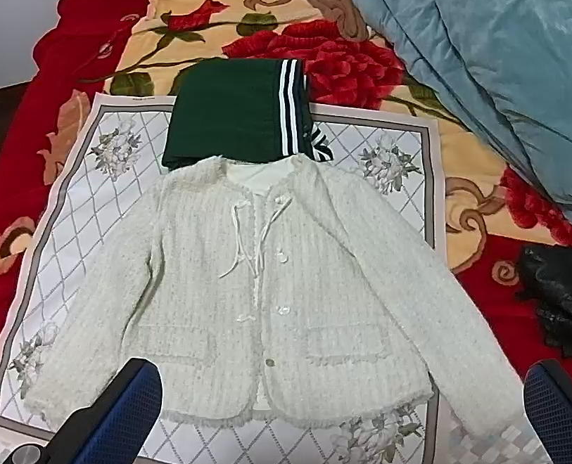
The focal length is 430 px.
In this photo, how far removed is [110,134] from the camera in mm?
972

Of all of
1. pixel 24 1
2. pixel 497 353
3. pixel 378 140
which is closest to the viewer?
pixel 497 353

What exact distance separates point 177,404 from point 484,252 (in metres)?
0.620

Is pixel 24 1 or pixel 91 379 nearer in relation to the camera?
pixel 91 379

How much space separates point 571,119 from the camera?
0.674 meters

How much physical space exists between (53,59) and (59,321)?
82.6cm

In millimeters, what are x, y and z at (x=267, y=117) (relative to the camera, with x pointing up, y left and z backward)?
(240, 43, -893)

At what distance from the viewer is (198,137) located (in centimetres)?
88.6

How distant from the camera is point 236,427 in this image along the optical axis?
25.31 inches

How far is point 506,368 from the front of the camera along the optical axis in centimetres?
64.4

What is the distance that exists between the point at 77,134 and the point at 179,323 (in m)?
0.573

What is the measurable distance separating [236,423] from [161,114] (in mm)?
715

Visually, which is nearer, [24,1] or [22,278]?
[22,278]

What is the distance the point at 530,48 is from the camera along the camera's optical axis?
26.78 inches

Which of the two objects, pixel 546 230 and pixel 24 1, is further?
pixel 24 1

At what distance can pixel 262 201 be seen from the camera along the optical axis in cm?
84.1

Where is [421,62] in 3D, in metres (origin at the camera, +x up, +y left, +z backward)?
(0.413, -0.317, -0.964)

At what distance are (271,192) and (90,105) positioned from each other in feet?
1.898

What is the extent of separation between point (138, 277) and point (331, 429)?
0.418m

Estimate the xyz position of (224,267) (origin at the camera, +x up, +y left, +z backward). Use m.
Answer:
(-0.064, 0.112, -0.788)

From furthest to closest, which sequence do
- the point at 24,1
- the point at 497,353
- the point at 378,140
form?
the point at 24,1 > the point at 378,140 > the point at 497,353

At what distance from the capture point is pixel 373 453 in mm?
622

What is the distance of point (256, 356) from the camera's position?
0.695m
